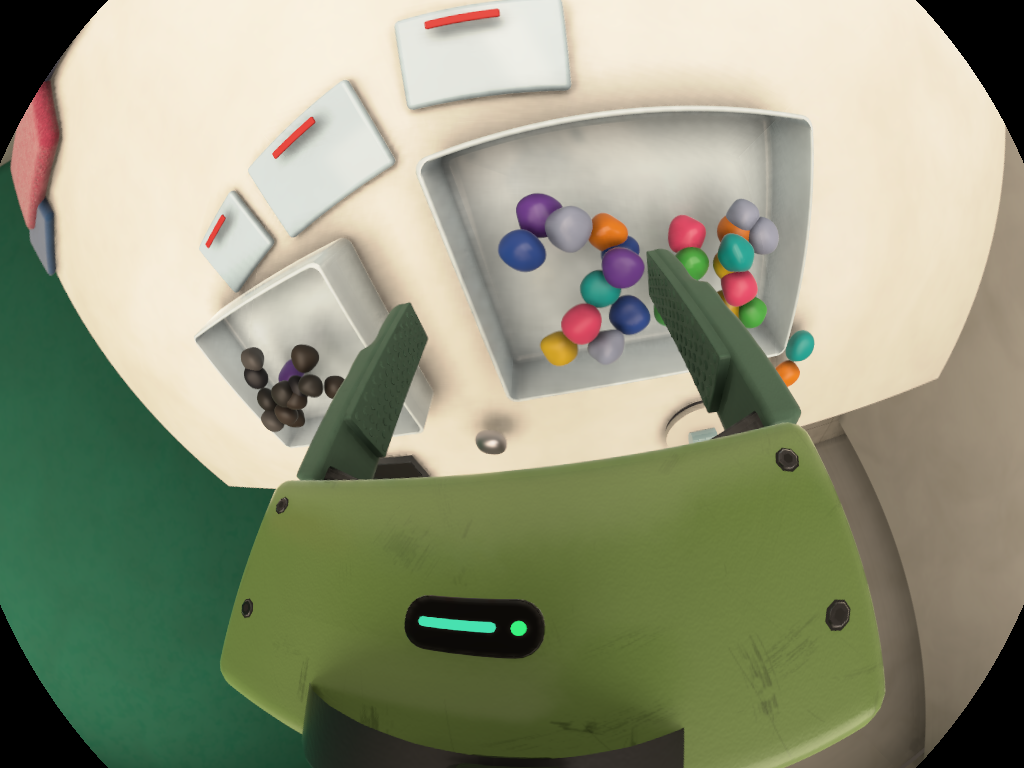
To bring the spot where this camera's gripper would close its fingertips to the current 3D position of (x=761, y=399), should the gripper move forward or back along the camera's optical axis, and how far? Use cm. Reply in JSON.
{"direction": "back", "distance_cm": 8.2}

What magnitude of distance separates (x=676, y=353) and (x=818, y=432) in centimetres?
234.3

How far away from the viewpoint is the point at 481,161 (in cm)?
21.4

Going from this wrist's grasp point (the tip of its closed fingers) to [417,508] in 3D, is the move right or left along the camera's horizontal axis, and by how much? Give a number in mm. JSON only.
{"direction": "left", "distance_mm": 22}

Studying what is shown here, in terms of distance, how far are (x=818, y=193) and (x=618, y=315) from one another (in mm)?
257

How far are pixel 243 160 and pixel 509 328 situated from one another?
0.322 meters

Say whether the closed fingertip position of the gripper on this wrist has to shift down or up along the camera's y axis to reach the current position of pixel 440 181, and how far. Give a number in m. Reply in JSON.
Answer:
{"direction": "up", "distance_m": 0.107}

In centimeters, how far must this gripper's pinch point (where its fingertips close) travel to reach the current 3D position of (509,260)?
6.1

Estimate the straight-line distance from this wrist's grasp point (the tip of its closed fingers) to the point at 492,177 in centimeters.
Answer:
14.7

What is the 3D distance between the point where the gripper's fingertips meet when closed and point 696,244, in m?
0.138

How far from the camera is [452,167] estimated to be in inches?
8.56

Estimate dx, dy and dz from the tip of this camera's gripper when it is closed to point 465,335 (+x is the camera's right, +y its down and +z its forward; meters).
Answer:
(-0.054, -0.011, 0.193)

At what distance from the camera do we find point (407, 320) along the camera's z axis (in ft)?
0.461

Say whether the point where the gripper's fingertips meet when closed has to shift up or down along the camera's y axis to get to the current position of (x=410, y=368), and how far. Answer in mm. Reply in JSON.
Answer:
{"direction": "down", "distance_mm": 32}

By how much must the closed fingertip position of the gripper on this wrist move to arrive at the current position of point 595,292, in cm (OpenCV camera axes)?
(4.8, -2.2, 6.9)

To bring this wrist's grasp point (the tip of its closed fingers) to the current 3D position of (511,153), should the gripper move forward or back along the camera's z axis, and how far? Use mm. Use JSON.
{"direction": "forward", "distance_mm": 68}

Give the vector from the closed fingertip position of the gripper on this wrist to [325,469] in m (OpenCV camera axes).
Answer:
(-0.060, 0.063, -0.057)

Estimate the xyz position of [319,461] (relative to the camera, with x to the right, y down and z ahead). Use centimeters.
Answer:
(-5.5, 2.2, 8.3)

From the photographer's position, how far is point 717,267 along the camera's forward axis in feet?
0.621

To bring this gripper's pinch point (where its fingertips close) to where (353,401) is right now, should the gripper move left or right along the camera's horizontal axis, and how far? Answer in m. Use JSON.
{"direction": "left", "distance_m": 0.058}
